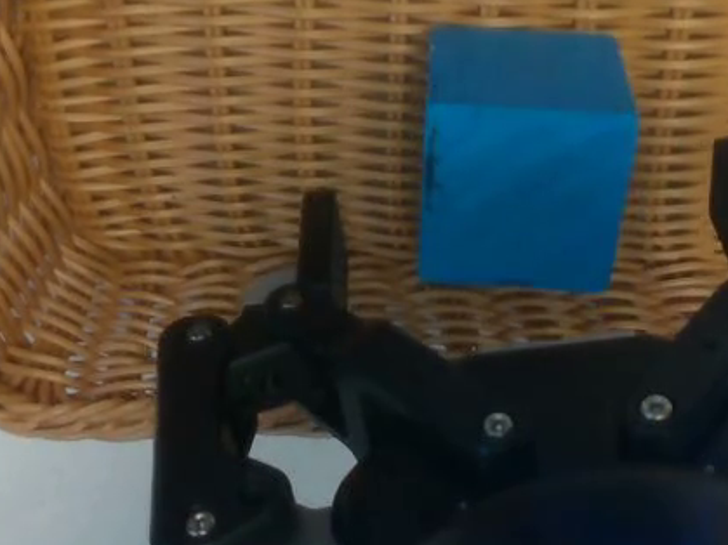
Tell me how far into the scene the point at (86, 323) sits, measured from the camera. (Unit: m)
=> Maybe 0.315 meters.
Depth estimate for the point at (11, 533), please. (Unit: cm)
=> The camera is 41.2 centimeters from the point at (11, 533).
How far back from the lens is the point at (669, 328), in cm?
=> 31.0 centimeters from the camera.
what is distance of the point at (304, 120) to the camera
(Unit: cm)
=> Approximately 30.7 centimeters.
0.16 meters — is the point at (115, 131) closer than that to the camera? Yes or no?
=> no
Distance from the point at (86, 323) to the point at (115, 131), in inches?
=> About 2.2 inches, straight-line.
